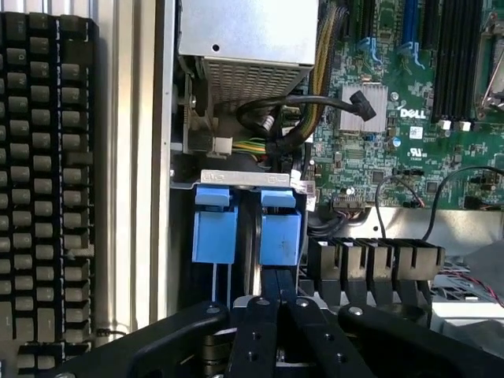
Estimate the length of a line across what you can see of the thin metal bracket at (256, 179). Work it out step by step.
Real size: about 4.4 cm
Edges: (201, 177), (289, 181)
Size in the image = sqrt((289 - 201)^2 + (181 - 177)^2) = 88 px
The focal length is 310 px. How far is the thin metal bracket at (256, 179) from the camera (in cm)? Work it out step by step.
Depth = focal length * real size / size in the image = 310 * 4.4 / 88 = 15.5 cm
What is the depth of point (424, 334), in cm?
9.0
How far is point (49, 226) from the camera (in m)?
0.265
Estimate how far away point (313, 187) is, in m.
0.232
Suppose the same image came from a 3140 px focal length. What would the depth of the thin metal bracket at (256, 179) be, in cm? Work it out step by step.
Depth = focal length * real size / size in the image = 3140 * 4.4 / 88 = 157.0 cm
